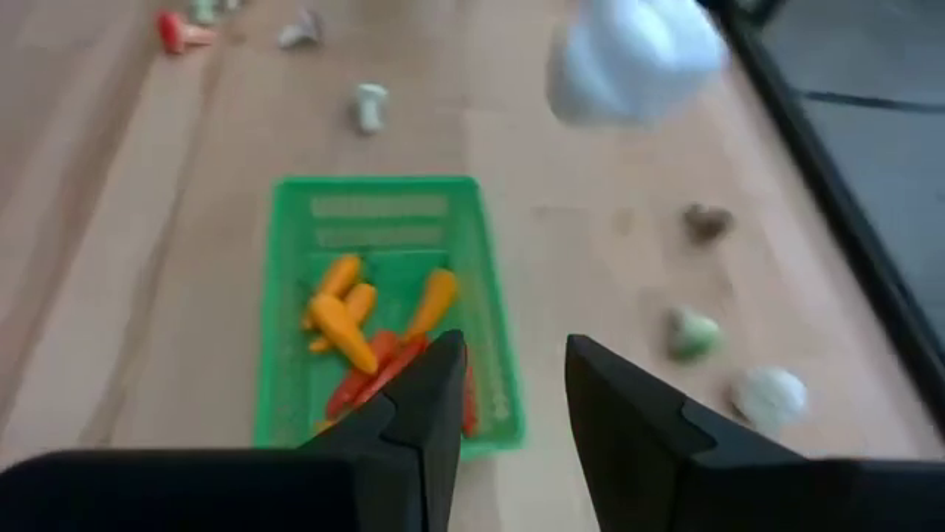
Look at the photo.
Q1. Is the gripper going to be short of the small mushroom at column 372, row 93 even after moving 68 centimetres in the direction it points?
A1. No.

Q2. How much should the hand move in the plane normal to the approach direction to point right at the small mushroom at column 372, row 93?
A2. Left 8.7 centimetres / up 5.2 centimetres.

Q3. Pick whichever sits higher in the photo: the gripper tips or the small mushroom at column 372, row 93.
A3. The small mushroom at column 372, row 93.

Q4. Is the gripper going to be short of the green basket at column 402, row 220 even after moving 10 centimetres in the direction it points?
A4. Yes.

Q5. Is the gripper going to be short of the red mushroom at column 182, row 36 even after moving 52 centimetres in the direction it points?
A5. No.

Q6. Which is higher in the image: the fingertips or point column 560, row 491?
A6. The fingertips.

